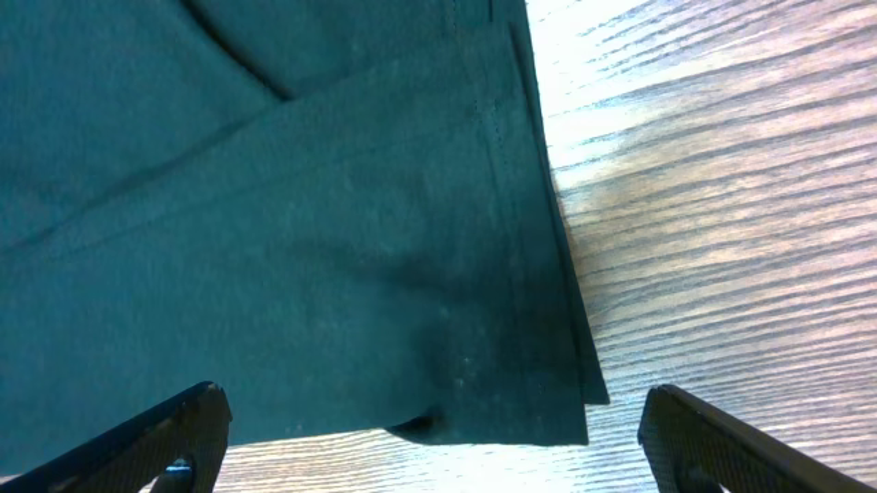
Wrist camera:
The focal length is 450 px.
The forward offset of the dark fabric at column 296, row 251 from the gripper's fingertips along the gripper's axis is eleven centimetres.
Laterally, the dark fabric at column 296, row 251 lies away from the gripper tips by six centimetres to the left.
